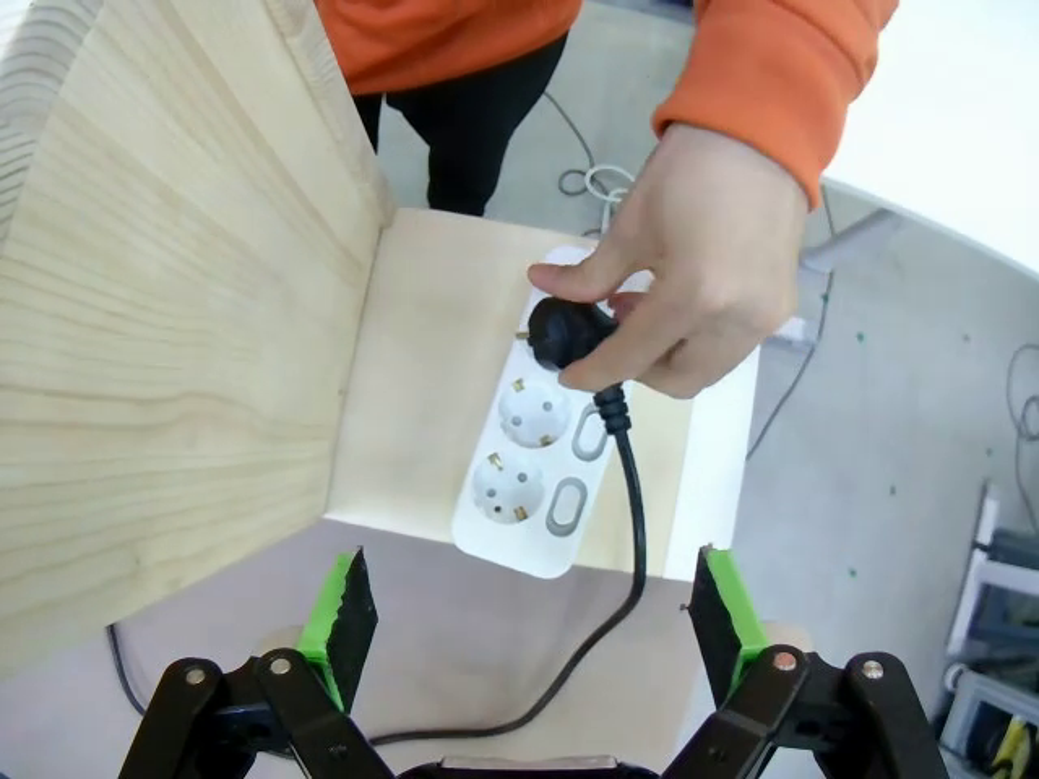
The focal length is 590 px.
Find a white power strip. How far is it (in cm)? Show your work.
Position in the image: (536, 471)
Edges: (479, 442), (600, 483)
Span in the image = √((600 − 479)² + (483 − 442)²) = 128 px
Physical span ≈ 6.7 cm
Distance from the camera = focal length × physical span ÷ span in the image = 590 × 6.7 ÷ 128 = 30.9 cm
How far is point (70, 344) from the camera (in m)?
0.098
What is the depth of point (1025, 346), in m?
1.382
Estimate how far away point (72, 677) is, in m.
0.367
